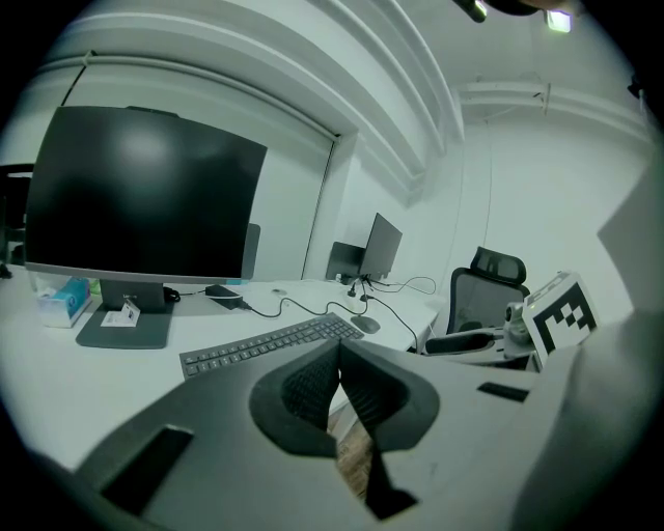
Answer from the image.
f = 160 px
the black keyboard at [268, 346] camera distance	278 mm
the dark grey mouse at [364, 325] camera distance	496 mm
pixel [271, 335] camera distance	313 mm
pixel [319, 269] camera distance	1007 mm
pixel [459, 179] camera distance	1244 mm
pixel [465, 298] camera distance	703 mm
